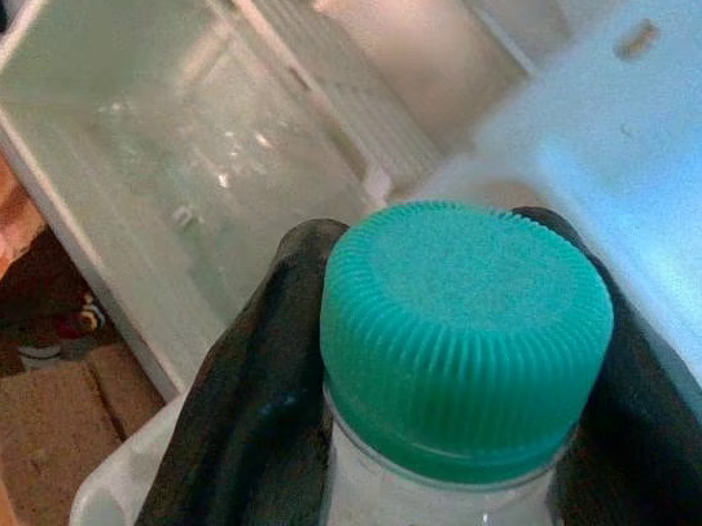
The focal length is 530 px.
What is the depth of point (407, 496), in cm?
6.0
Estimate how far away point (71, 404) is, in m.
0.43
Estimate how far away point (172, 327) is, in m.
0.49
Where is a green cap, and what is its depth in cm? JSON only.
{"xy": [465, 318], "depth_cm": 5.6}
